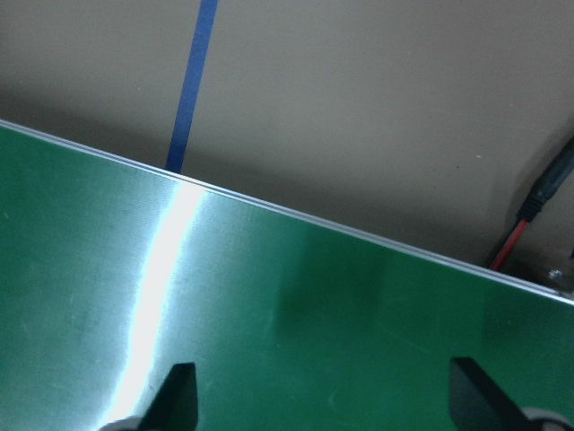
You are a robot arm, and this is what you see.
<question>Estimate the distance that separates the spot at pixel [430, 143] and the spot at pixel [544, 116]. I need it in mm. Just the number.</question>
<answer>60</answer>
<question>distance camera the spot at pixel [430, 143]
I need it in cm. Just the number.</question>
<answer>22.9</answer>
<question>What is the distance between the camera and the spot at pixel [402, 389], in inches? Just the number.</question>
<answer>7.0</answer>
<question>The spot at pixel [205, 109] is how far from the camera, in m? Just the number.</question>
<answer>0.246</answer>
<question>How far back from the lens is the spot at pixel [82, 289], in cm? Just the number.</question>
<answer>19.8</answer>
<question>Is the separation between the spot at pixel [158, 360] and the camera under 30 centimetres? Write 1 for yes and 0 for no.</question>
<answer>1</answer>
